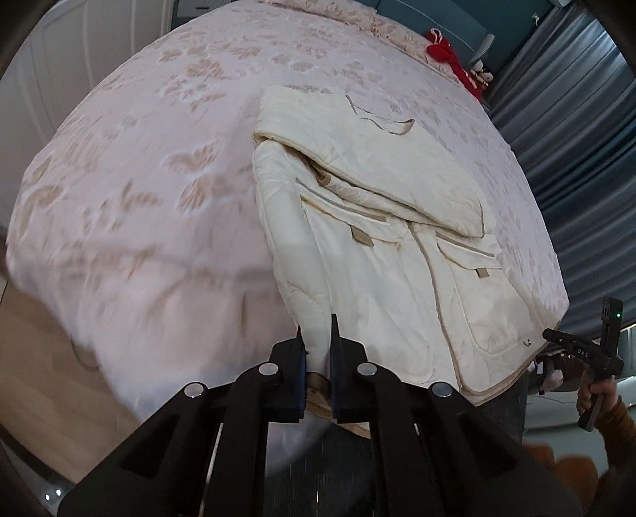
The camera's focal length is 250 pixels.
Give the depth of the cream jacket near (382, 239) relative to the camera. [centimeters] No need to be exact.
27 centimeters

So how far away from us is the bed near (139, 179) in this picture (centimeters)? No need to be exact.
24 centimeters

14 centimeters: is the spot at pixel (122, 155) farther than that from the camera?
yes

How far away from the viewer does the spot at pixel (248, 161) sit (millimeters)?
315 millimeters

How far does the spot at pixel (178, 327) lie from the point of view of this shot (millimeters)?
206 millimeters

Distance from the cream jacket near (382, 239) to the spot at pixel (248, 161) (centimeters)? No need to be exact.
21 centimeters

